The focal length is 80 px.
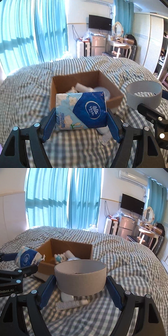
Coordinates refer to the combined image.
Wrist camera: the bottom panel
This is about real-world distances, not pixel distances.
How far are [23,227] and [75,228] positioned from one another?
1909 millimetres

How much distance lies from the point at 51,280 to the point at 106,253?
42.1 cm

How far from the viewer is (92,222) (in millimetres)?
2381

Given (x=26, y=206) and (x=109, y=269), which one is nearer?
(x=109, y=269)

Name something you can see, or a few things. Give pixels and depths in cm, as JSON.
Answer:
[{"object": "tape roll", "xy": [81, 278], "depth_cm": 7.9}]

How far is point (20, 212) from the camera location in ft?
2.124

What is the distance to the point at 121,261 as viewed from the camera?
1.290 feet

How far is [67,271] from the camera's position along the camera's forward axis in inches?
5.28

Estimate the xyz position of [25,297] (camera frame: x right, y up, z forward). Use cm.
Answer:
(-5.8, -4.5, 5.3)

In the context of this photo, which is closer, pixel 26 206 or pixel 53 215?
pixel 26 206

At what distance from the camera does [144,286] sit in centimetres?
20.7

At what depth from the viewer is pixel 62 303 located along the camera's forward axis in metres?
0.234

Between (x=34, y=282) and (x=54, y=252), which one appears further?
(x=54, y=252)

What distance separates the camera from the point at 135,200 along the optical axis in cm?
153.6

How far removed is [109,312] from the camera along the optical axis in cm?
15.1

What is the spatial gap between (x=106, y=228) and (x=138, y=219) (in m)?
1.085

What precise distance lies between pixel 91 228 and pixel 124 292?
1821 mm

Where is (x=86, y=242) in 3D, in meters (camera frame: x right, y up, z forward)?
(0.020, 0.068, 0.584)
